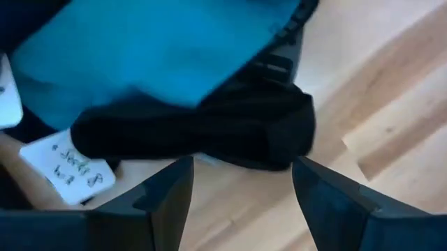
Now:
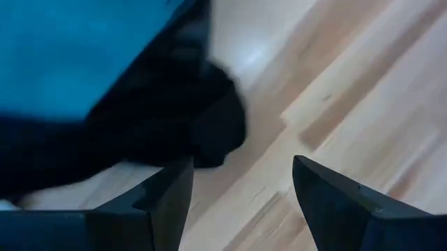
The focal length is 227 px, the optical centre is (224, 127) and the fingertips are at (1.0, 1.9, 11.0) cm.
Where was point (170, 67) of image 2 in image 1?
[264, 78]
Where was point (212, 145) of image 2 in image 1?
[281, 150]
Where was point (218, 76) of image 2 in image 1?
[299, 92]
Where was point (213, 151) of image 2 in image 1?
[280, 157]
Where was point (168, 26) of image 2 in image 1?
[269, 45]
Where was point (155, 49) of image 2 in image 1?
[257, 62]
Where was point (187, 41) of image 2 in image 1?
[279, 60]
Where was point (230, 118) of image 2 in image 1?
[301, 130]
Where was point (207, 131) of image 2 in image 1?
[281, 136]
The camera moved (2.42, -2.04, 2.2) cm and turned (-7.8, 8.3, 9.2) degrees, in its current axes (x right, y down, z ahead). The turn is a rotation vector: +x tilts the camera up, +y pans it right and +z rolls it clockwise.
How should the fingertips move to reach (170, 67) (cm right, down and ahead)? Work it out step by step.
Match in image 1: (264, 78)
Lens distortion: small
Without the rotation = (264, 78) rotated by (7.8, -8.3, -9.2) degrees = (221, 42)
Shift in x = 221 - 170 = 51 px
Pixels from centre = 221 - 224 = -3 px
Depth = (focal length · move right - pixels from centre · move ahead) / shift = (227 · 2.42 - (-3) · 2.2) / 51 = (549.34 - (-6.6)) / 51 = 555.94 / 51 = 10.9 cm
Right of the camera = (x - centre x) · depth / focal length = (170 - 224) · 10.9 / 227 = -2.6 cm
Down from the camera = (y - centre y) · depth / focal length = (67 - 127) · 10.9 / 227 = -2.9 cm
From the fingertips = (right, down, depth) - fingertips = (-2.6, -2.9, 10.9) - (1.0, 1.9, 11.0) = (-3.6, -4.8, -0.1) cm
If I closed now, would that point be between the fingertips? no
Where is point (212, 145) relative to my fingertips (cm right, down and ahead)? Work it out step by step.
Match in image 1: (281, 150)
Lens distortion: small
Without the rotation = (281, 150) rotated by (7.8, -8.3, -9.2) degrees = (247, 112)
Shift in x = 247 - 212 = 35 px
Pixels from centre = 247 - 224 = 23 px
Depth = (focal length · move right - pixels from centre · move ahead) / shift = (227 · 2.42 - 23 · 2.2) / 35 = (549.34 - 50.6) / 35 = 498.74 / 35 = 14.2 cm
Right of the camera = (x - centre x) · depth / focal length = (212 - 224) · 14.2 / 227 = -0.8 cm
Down from the camera = (y - centre y) · depth / focal length = (145 - 127) · 14.2 / 227 = 1.1 cm
From the fingertips = (right, down, depth) - fingertips = (-0.8, 1.1, 14.2) - (1.0, 1.9, 11.0) = (-1.8, -0.8, 3.2) cm
If I closed now, would that point be between the fingertips? no
